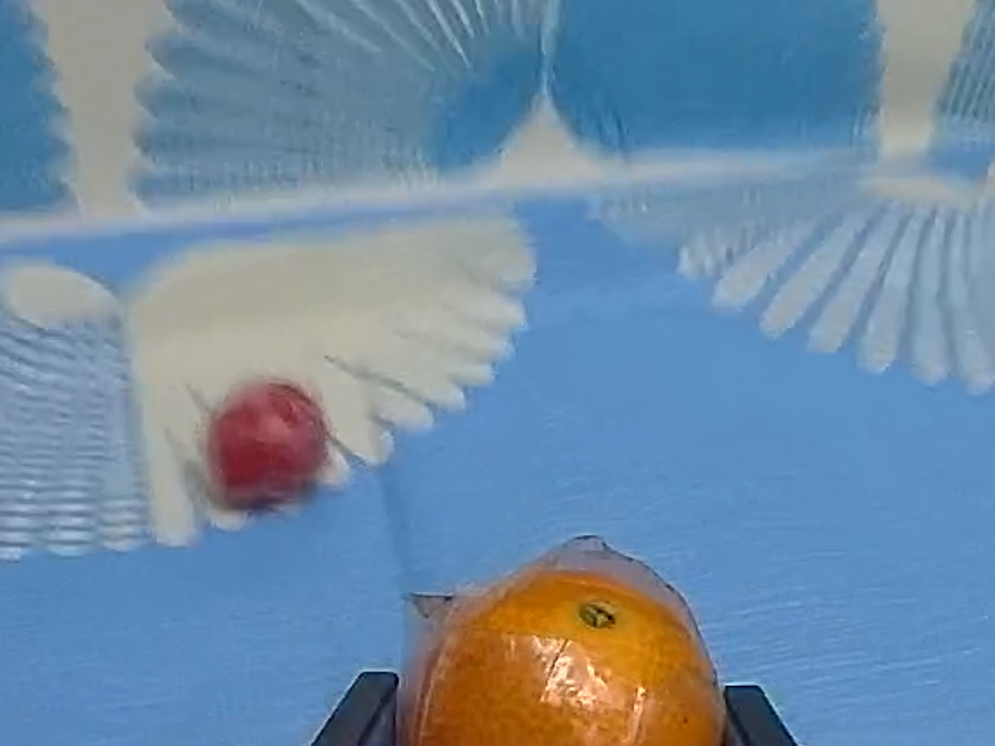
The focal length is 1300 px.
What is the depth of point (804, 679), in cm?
27.5
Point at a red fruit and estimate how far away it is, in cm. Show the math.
Location: (272, 430)
Edges: (260, 381), (275, 505)
Size in the image = sqrt((275 - 260)**2 + (505 - 381)**2) = 125 px
Actual size ~ 3.1 cm
Distance from the camera = focal length * actual size / size in the image = 1300 * 3.1 / 125 = 32.2 cm
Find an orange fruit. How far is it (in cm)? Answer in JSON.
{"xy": [569, 719], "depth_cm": 11.9}
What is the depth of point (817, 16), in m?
0.463
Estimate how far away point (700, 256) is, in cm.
41.8
